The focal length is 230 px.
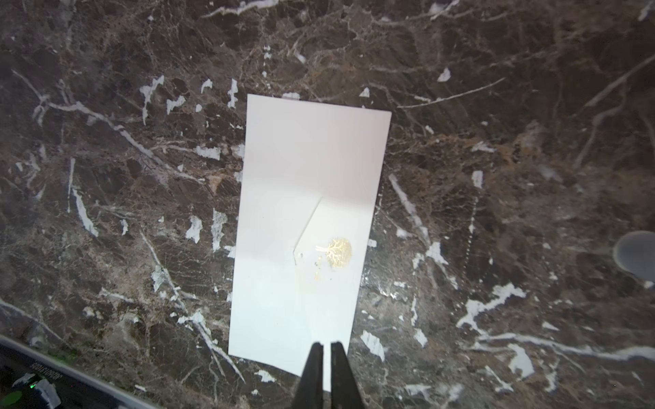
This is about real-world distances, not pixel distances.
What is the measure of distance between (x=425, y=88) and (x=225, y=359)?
28.1 cm

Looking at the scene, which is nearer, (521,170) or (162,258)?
(521,170)

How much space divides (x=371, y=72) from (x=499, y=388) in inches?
9.47

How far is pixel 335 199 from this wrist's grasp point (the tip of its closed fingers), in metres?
0.10

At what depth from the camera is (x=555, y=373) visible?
0.17 metres

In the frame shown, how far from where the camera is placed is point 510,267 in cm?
16.1

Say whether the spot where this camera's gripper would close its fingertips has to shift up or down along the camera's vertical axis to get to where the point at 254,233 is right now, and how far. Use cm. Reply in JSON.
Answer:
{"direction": "up", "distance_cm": 2.8}

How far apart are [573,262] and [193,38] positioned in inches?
12.45

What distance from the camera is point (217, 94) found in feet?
0.61

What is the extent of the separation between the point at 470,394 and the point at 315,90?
251 mm

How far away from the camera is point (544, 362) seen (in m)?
0.17

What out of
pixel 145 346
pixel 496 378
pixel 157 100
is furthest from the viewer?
pixel 145 346

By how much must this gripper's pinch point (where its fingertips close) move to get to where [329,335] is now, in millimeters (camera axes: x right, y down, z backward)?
(4, 53, -100)

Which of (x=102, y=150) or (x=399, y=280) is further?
(x=102, y=150)

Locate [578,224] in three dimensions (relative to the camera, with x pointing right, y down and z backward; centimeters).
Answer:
(16.4, 1.2, -14.9)

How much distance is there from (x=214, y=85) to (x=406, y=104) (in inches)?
5.94

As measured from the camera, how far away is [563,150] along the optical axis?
0.14m

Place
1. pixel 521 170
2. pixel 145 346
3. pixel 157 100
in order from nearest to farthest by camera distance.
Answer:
pixel 521 170, pixel 157 100, pixel 145 346

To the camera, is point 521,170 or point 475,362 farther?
point 475,362

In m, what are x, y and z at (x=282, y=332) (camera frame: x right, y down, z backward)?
(-0.038, 0.106, -0.204)

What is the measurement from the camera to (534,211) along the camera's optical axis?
0.15 m

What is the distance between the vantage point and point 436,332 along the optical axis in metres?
0.18

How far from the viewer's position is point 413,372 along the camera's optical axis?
0.19 m

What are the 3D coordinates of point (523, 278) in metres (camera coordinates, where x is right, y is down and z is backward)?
(0.139, 0.048, -0.160)

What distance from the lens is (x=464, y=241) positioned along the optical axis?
16.5cm

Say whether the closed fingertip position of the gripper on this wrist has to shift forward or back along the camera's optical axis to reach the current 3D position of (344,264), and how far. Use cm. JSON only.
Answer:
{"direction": "forward", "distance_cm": 8.9}

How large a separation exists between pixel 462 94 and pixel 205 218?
220 millimetres
